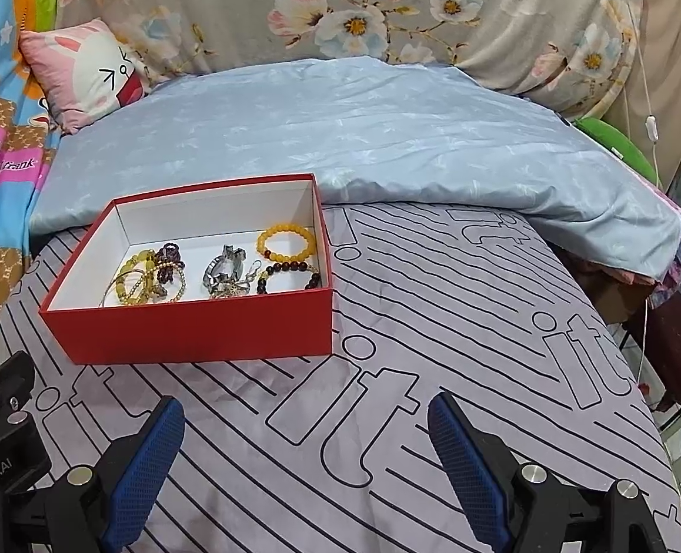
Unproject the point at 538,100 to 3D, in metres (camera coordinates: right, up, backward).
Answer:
(0.674, 0.599, -0.990)

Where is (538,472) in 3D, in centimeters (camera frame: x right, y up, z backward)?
(5.0, -4.6, -6.9)

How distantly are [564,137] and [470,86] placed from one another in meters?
0.366

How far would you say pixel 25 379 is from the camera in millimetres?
105

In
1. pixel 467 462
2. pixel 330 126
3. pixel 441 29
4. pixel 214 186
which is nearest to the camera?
pixel 467 462

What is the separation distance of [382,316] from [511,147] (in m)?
0.475

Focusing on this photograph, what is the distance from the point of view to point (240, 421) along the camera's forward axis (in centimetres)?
22.6

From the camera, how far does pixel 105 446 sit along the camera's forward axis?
0.649ft

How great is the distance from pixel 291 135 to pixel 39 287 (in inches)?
16.80

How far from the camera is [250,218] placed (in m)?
0.388

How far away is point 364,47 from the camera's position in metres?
0.994

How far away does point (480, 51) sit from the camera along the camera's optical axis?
3.130ft

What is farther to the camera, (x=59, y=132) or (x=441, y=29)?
(x=441, y=29)

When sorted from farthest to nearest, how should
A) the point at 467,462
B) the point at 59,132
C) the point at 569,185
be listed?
the point at 59,132
the point at 569,185
the point at 467,462

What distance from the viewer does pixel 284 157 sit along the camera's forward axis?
1.562ft

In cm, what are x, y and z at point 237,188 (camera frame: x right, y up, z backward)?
(-10.6, 9.3, -36.5)

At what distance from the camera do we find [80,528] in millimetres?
46

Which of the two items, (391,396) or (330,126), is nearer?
(391,396)

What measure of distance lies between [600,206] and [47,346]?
0.734 m

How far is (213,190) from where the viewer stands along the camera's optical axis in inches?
14.21

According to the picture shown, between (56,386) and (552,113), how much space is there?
131.2cm

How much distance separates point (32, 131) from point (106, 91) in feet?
0.979

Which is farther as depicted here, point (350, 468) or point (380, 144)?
point (380, 144)
